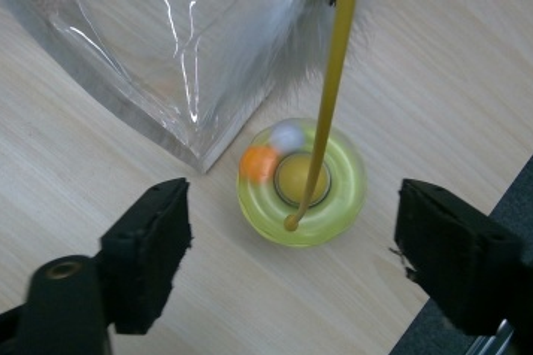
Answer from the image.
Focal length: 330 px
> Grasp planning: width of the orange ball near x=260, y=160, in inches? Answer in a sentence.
The true width of the orange ball near x=260, y=160 is 0.9 inches.
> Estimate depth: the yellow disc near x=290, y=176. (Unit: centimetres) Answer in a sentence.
Relative to the camera, the yellow disc near x=290, y=176 sits at a depth of 20.5 centimetres.
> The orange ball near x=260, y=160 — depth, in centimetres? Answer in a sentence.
Looking through the camera, the orange ball near x=260, y=160 is about 20.8 centimetres away.
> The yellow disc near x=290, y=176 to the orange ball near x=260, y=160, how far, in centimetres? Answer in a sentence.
Between the yellow disc near x=290, y=176 and the orange ball near x=260, y=160, the distance is 2.2 centimetres.
